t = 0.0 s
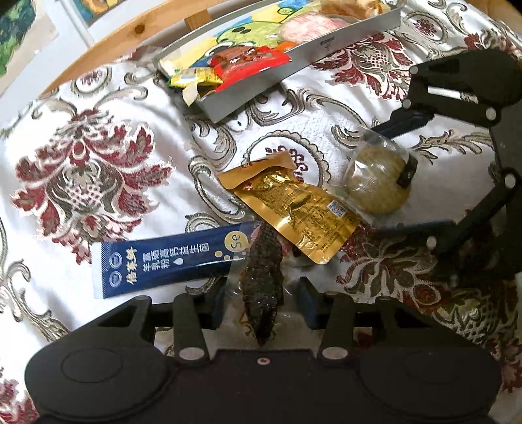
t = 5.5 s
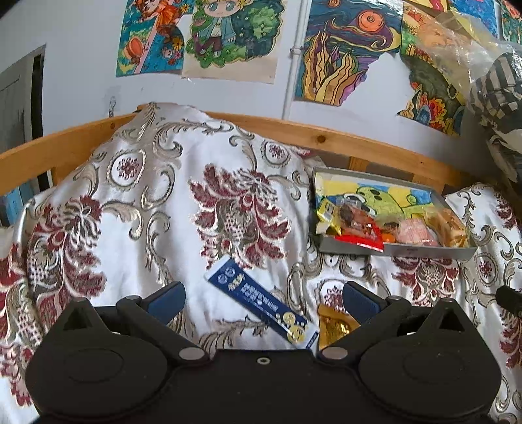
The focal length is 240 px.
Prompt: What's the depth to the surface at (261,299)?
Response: 28.6 centimeters

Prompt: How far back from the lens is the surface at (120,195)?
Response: 28.7 centimeters

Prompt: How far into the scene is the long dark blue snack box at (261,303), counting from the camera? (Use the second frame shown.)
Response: 28.2 centimeters

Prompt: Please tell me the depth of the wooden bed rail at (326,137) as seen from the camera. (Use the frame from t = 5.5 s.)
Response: 54.3 centimeters

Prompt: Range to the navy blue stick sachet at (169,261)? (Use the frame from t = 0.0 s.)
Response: 15.8 centimeters

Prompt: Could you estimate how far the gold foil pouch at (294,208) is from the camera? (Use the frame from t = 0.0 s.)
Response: 17.0 centimeters

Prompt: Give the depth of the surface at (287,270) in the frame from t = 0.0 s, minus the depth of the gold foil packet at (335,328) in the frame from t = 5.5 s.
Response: -12.3 centimeters

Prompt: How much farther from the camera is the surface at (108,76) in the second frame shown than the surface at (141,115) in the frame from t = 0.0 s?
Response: 35.2 centimeters

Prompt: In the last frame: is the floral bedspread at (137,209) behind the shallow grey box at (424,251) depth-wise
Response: no

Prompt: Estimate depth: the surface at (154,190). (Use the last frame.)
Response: 30.2 centimeters

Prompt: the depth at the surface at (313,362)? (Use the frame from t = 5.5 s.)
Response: 5.6 centimeters

